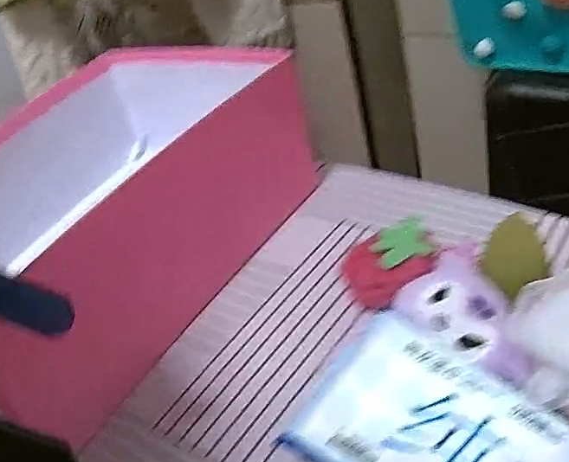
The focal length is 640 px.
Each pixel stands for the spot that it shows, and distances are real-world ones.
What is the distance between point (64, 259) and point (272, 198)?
0.559 feet

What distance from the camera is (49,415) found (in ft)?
1.03

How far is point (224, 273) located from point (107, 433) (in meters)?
0.13

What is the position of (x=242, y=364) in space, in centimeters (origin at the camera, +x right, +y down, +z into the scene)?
(-2.4, 7.5, 35.9)

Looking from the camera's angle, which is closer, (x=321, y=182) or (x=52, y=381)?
(x=52, y=381)

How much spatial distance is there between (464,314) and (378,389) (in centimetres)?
6.3

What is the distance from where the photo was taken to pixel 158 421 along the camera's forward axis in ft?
1.11

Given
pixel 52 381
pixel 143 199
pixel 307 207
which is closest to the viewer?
pixel 52 381

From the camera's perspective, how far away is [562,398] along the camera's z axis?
0.815ft

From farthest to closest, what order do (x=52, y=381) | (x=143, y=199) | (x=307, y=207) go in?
1. (x=307, y=207)
2. (x=143, y=199)
3. (x=52, y=381)

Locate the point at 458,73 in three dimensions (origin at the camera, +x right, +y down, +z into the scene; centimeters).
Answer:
(30.6, -29.5, 112.5)

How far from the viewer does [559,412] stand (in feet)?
0.83

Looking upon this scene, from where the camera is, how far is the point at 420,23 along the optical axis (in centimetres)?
110.0

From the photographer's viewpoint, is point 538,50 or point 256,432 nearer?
point 256,432

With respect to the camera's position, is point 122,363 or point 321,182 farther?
point 321,182

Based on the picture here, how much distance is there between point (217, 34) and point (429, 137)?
1.638ft

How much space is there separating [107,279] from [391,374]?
15.7 centimetres

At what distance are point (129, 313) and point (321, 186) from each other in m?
0.19

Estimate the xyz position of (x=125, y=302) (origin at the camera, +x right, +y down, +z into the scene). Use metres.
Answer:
(-0.088, 0.037, 0.348)

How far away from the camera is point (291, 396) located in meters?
0.33

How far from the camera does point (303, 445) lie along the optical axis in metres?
0.26

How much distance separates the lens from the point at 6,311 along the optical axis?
233mm

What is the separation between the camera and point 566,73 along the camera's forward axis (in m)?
0.84
